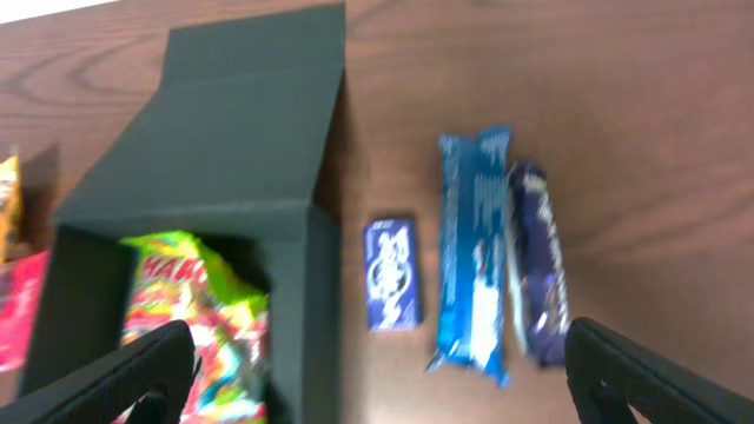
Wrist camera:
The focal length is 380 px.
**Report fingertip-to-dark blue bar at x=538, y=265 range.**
205 mm

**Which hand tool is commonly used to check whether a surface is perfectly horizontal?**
A spirit level

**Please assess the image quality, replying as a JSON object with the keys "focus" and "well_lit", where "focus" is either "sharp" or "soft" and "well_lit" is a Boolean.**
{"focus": "soft", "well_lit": true}

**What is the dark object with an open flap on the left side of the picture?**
An open box

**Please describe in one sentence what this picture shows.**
A gripper is positioned above a brown wooden surface holding several wrapped, snack-like packets and an open dark box with a colourful wrapper inside.

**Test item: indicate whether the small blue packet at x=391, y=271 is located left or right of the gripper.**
right

